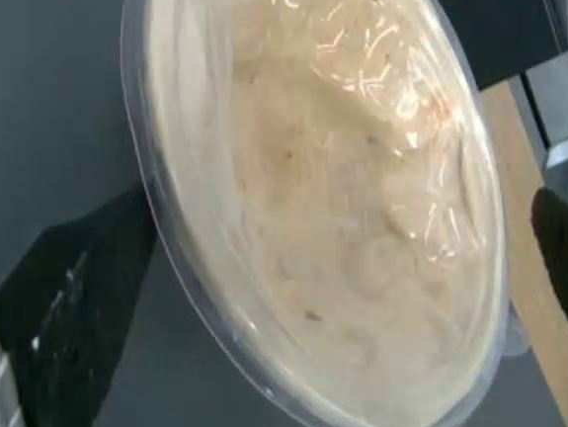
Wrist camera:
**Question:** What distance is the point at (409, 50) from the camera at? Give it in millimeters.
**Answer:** 210 millimeters.

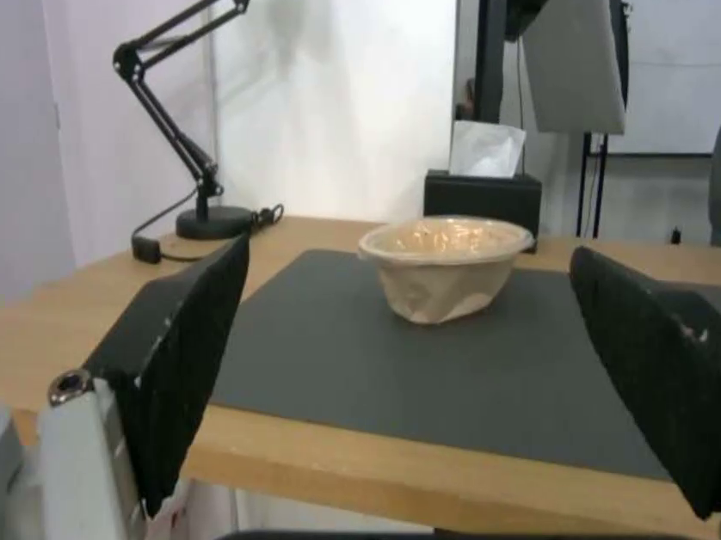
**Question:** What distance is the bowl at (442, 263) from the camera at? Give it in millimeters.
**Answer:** 403 millimeters.

